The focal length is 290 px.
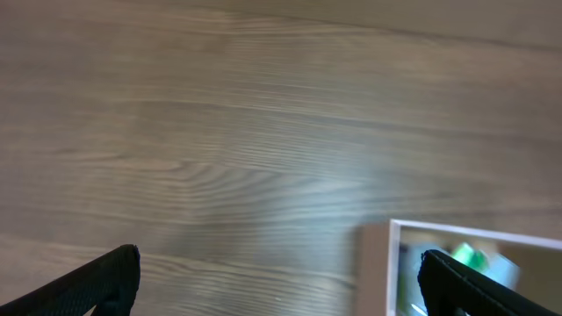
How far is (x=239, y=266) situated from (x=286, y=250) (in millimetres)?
63

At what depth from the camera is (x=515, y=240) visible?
303mm

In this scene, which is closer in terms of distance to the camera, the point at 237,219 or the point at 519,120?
the point at 237,219

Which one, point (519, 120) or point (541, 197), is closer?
point (541, 197)

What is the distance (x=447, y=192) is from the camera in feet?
1.280

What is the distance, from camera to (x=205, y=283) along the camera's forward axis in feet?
1.152

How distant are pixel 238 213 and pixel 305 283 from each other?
0.398ft

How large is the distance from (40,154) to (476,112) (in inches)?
24.53

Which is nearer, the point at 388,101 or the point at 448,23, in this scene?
the point at 388,101

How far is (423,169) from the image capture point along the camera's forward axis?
397mm

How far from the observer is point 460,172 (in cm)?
39.8

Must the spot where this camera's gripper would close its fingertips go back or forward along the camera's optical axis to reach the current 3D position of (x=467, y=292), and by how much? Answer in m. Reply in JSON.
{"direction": "back", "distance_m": 0.024}

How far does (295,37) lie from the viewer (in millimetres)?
444

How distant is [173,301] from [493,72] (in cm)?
56.2

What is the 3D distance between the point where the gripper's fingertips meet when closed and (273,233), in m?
0.281

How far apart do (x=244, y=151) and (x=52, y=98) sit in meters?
0.289

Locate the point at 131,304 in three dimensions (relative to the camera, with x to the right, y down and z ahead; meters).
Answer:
(-0.049, 0.047, 0.091)

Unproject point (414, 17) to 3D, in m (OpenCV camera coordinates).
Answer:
(0.212, -0.227, 0.455)

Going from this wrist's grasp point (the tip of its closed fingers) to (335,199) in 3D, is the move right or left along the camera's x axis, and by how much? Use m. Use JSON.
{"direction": "right", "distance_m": 0.072}

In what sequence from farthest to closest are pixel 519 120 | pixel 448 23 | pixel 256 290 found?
1. pixel 448 23
2. pixel 519 120
3. pixel 256 290

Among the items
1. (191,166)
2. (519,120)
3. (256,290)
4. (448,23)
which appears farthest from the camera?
(448,23)

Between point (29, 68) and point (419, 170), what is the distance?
1.920 ft

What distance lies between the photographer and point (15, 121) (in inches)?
15.58

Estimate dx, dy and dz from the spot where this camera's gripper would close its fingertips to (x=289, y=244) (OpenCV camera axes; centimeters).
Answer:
(1.0, 7.6, 27.1)

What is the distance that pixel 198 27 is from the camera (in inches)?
17.46

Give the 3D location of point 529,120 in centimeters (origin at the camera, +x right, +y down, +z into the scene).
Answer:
(36.9, -5.7, 42.0)

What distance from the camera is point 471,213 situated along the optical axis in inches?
15.12
